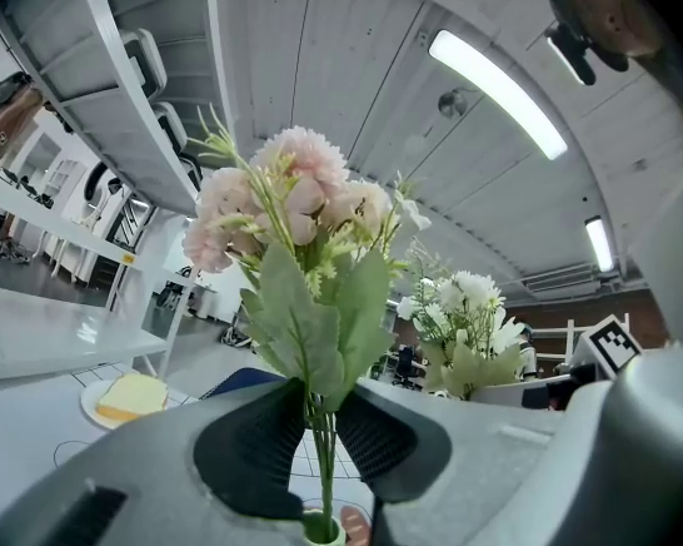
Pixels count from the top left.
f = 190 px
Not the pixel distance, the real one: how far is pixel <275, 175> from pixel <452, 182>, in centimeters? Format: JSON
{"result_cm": 251.8}
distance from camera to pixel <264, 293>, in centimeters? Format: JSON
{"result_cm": 8.4}
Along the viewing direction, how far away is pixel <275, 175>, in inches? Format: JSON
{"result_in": 4.0}
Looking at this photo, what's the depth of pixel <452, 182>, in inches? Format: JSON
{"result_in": 78.0}
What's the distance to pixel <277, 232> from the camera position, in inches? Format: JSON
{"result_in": 4.0}
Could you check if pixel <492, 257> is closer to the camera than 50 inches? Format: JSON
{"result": false}
